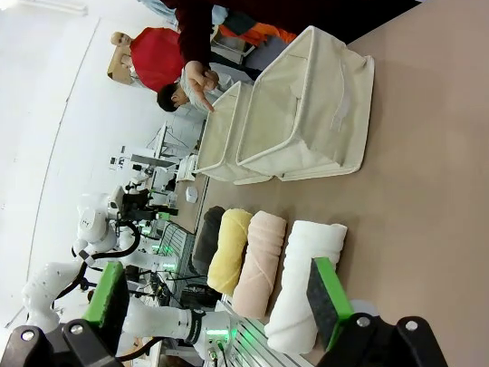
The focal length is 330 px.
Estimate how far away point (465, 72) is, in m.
0.326
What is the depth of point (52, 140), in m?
4.666
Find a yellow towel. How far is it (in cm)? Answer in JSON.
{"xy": [226, 263], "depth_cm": 79.7}
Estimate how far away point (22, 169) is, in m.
4.484
